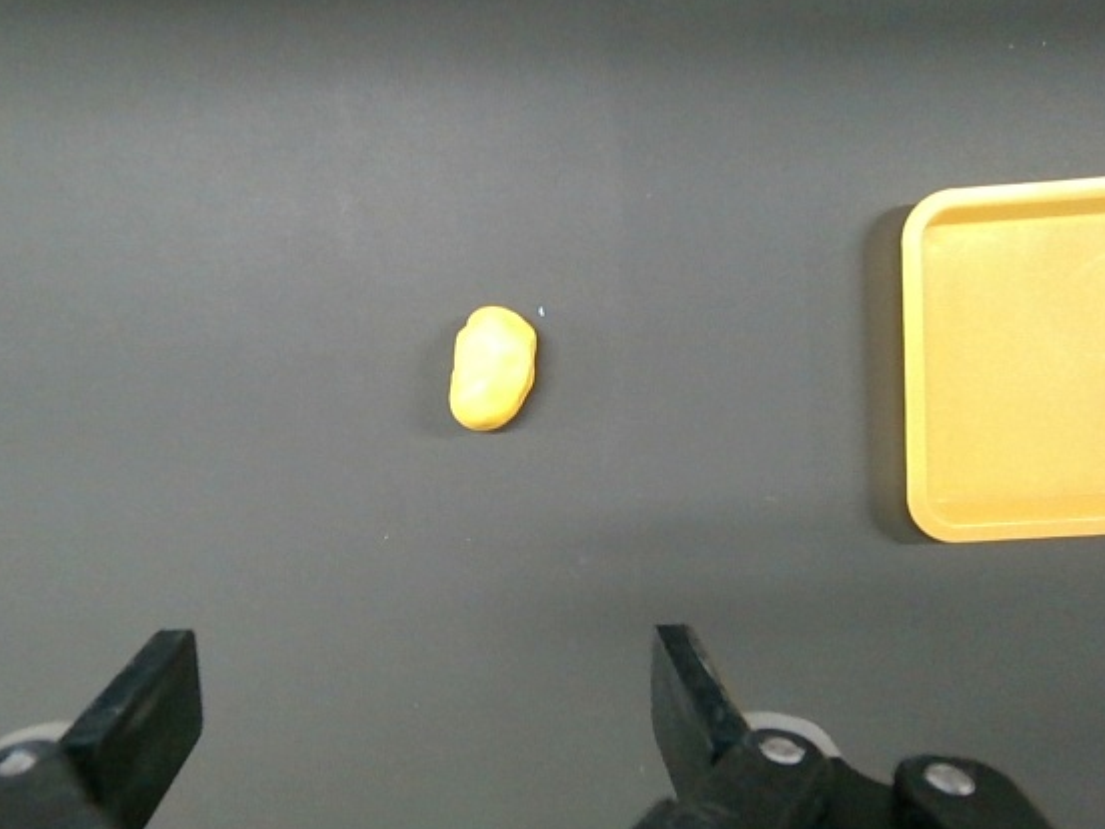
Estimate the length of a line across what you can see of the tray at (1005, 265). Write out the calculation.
Real size ≈ 26.0 cm
Opposite edges: (1006, 187), (1006, 537)
Size in pixels = 537 − 187 = 350 px
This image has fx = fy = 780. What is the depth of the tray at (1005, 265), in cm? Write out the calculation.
Depth = focal length × real size / size in pixels = 780 × 26.0 / 350 = 57.9 cm
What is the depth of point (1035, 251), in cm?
57.9
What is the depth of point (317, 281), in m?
0.618
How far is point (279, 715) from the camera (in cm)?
65.1
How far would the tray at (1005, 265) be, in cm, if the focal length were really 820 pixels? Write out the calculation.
Depth = focal length × real size / size in pixels = 820 × 26.0 / 350 = 60.9 cm
